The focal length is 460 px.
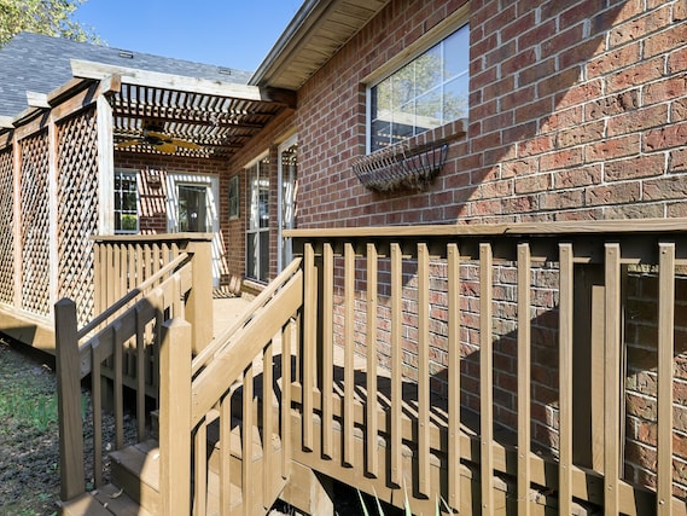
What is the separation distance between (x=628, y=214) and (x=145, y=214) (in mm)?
8407

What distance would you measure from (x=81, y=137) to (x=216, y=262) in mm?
4268

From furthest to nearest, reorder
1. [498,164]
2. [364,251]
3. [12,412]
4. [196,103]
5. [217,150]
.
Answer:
[217,150], [196,103], [12,412], [498,164], [364,251]

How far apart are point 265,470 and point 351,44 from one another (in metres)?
3.46

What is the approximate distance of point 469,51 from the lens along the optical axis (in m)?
2.75

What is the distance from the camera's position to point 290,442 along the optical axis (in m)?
2.23

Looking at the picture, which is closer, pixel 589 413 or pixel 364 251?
pixel 589 413

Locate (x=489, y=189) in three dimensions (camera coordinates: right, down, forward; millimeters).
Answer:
(792, -374, 2500)

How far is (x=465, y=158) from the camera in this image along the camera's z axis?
2673 mm

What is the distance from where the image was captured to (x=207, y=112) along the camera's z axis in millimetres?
5859

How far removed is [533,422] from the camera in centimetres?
221

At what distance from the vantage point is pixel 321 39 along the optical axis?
13.2 feet

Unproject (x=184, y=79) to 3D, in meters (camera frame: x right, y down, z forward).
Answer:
(-1.68, -1.88, 4.77)

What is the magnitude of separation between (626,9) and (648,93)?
1.23 feet

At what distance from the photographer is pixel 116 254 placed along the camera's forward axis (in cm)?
394

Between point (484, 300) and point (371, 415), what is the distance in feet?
2.34

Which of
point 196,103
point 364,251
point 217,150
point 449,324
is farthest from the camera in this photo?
point 217,150

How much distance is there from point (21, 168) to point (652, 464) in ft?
24.1

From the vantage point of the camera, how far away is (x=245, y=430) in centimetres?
203

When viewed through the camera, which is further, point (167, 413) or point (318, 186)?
point (318, 186)

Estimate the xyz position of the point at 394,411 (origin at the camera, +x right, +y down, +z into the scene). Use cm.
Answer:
(20, 62, 184)

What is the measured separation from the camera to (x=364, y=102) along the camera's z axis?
391 cm

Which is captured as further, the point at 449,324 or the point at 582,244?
the point at 449,324
